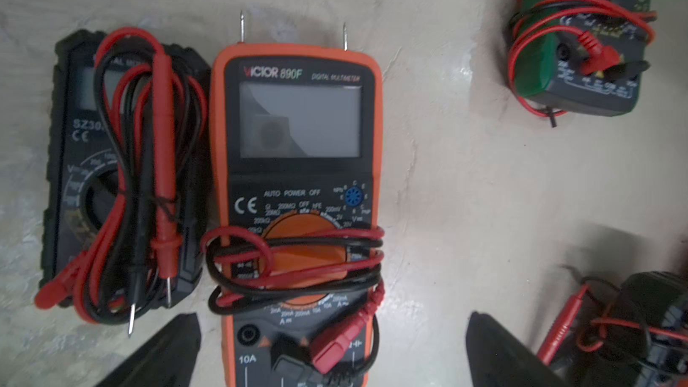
How far is it, along the gripper's heading, from the fingertips to the black multimeter @ x=94, y=149?
1: 55 mm
2: 82 mm
1: 55 mm
How far is it, along the gripper's heading, from the fingertips to the orange multimeter @ x=297, y=223?
1: 161 mm
2: 43 mm
3: 83 mm
4: 22 mm
2: 43 mm
Tell me the sideways offset of the black multimeter @ x=94, y=149 relative to the end effector.
1: 109 mm right
2: 109 mm left
2: 109 mm left
Report the horizontal and vertical correction that brings the gripper in line with the orange multimeter @ x=297, y=223.
18 mm left, 8 mm up
End effector frame, image vertical: up or down toward the black multimeter @ x=94, y=149?
1: down
2: up
2: up
